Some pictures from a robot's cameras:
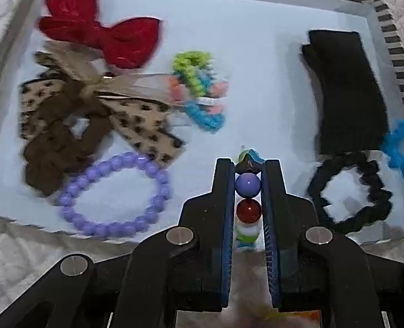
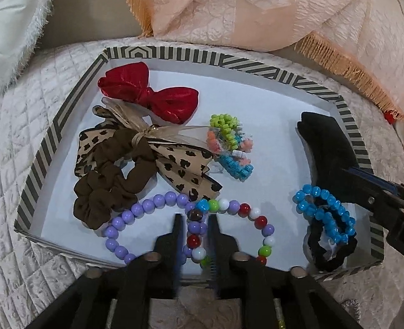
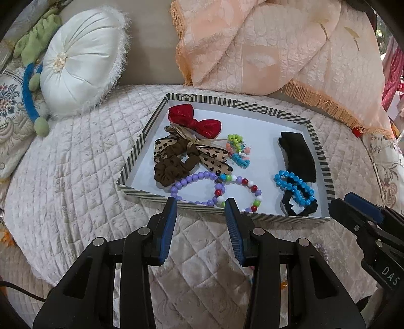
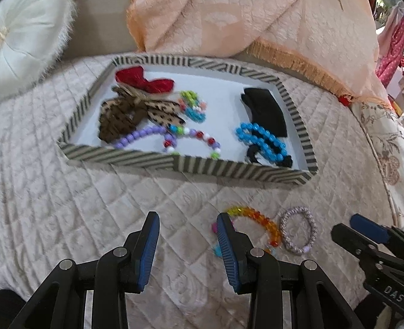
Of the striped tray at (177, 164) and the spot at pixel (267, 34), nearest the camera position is the striped tray at (177, 164).
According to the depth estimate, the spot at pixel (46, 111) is 0.25 m from the camera.
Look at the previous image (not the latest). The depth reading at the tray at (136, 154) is 0.23 m.
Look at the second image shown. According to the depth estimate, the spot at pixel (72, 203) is 0.13 m from the camera.
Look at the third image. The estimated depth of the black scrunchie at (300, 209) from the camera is 0.20 m.
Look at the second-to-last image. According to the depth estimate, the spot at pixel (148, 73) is 0.43 m from the camera.
